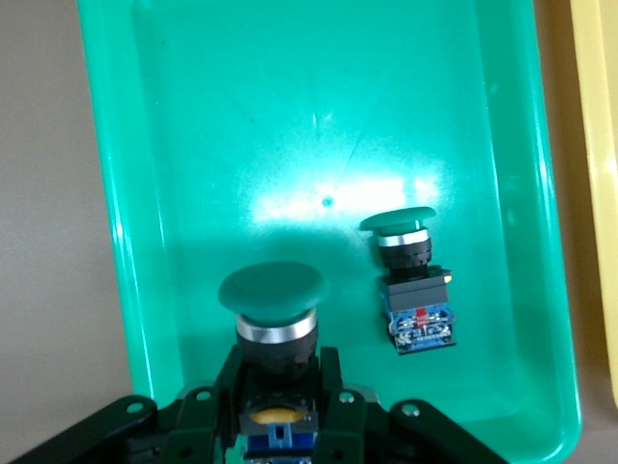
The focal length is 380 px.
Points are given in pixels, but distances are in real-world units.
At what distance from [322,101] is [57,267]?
0.201m

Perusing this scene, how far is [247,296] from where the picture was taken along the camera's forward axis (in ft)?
0.431

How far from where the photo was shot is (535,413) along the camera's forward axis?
0.224 metres

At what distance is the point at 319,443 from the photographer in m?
0.090

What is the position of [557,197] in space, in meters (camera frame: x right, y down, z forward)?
(0.150, -0.022, 0.225)

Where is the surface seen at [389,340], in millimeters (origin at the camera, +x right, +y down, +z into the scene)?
(49, 68, 236)

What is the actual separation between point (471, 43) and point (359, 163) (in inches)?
4.02

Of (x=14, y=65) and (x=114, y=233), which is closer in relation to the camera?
(x=114, y=233)

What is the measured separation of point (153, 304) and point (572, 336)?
0.245 metres

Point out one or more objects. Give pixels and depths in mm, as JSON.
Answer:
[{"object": "green-capped button", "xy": [272, 309], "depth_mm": 125}]

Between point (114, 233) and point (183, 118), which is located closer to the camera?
point (114, 233)

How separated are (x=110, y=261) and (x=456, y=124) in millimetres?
236

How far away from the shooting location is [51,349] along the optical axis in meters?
0.241

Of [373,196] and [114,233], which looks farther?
[373,196]

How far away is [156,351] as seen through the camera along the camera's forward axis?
0.225 m

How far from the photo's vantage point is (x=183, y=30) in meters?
0.235

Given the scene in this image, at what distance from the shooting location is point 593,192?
205 mm

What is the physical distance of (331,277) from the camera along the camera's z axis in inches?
9.33
